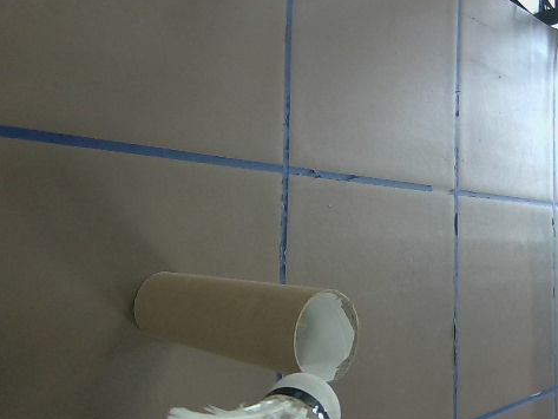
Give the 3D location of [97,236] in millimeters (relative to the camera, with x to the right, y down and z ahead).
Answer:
(-172, 26, 527)

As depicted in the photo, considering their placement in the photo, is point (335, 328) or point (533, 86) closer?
point (335, 328)

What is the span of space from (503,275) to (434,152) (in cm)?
28.2

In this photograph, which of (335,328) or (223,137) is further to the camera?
(223,137)

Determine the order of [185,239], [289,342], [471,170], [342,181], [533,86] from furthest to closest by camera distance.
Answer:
[533,86]
[471,170]
[342,181]
[185,239]
[289,342]

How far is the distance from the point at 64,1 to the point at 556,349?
1.071m

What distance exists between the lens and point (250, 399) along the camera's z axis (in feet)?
2.047

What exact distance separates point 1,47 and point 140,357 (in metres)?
0.310

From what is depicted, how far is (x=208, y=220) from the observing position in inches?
23.98

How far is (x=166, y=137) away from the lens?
585 millimetres

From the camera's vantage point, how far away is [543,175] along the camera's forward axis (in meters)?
1.127

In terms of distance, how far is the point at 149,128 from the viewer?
1.880 feet

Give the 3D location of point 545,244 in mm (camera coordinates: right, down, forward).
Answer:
(537, 71, 1116)

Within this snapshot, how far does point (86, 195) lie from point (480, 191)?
690mm

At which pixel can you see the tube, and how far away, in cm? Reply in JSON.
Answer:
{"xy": [236, 314], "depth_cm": 42.4}

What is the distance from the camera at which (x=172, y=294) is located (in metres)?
0.499

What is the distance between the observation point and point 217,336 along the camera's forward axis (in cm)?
43.7

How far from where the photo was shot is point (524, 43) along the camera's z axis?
112.1 cm
